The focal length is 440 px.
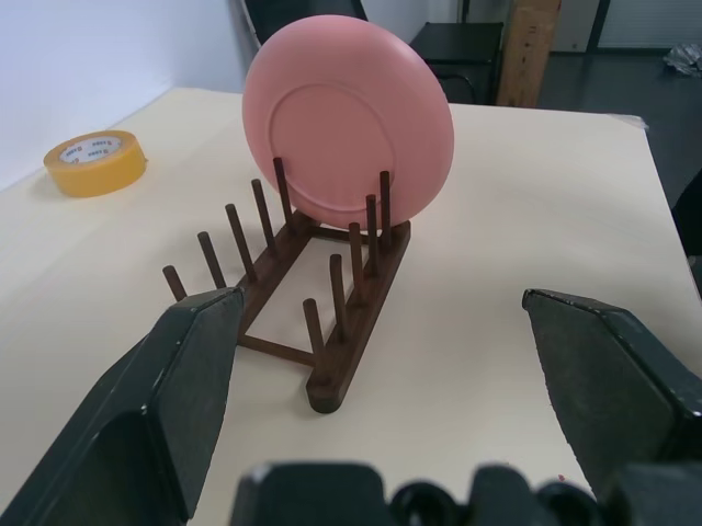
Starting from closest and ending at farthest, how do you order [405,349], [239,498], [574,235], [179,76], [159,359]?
1. [239,498]
2. [159,359]
3. [405,349]
4. [574,235]
5. [179,76]

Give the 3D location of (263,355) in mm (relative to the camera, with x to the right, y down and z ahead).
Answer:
(-61, 65, 311)

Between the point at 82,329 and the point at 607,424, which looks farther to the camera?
the point at 82,329

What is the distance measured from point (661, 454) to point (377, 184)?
0.288m

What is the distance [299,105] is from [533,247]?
0.766ft

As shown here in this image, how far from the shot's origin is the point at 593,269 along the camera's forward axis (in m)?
0.359

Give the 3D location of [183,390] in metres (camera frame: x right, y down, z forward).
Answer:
(-0.026, 0.020, 0.068)

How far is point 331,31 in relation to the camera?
27.9 cm

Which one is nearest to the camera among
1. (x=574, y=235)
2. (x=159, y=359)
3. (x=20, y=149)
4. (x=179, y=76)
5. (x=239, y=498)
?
(x=239, y=498)

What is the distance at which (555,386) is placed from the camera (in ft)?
0.300

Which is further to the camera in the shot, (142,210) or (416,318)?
(142,210)

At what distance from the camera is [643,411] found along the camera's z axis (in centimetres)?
6.6

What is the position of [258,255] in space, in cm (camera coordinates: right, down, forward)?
(-8.4, -0.8, 40.2)

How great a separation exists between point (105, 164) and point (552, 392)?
0.528m

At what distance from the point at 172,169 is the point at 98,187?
0.086 m

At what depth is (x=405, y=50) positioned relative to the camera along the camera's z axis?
11.01 inches

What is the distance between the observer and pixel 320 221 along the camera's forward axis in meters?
0.390

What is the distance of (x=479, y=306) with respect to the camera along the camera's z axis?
1.104 ft

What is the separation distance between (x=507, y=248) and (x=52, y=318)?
38.8 centimetres

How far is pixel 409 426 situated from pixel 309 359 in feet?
0.256

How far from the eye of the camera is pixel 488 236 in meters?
0.399

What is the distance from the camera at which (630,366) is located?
68mm

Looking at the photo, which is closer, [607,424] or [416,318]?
[607,424]
